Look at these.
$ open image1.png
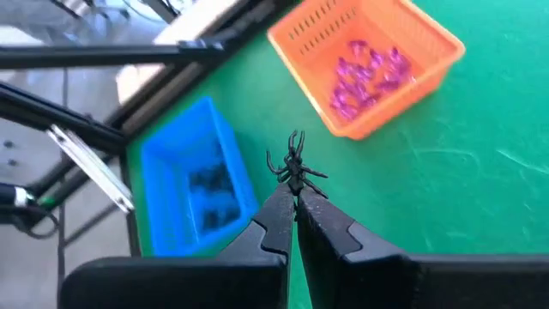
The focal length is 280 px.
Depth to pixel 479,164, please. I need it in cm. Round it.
22 cm.
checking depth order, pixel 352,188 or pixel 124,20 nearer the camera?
Pixel 352,188.
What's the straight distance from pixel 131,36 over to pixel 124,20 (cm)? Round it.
33 cm.
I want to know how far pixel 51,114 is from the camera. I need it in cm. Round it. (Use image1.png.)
37 cm.
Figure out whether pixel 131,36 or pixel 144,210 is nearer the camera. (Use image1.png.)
Pixel 144,210.
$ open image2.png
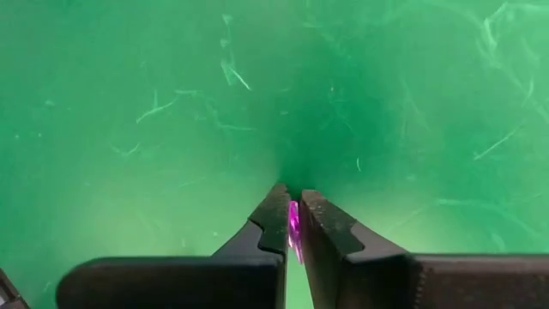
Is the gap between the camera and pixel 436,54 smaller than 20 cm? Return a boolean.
True
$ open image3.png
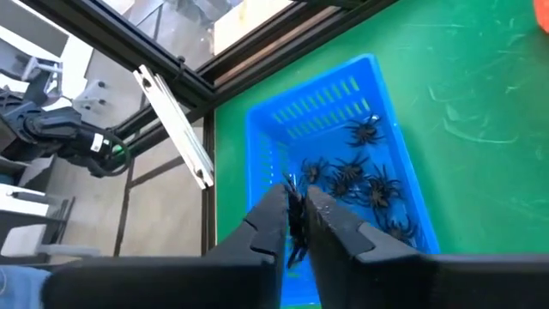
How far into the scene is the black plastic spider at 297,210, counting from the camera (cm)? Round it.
10 cm.
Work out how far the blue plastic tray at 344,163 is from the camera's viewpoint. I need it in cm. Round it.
23 cm.
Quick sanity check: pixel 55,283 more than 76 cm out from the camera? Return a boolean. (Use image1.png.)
True
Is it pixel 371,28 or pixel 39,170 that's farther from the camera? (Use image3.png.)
Pixel 39,170.
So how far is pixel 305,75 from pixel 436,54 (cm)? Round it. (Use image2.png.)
4 cm.
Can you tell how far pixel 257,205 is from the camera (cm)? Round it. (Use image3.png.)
9 cm.
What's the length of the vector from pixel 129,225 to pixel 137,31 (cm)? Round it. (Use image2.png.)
9 cm.
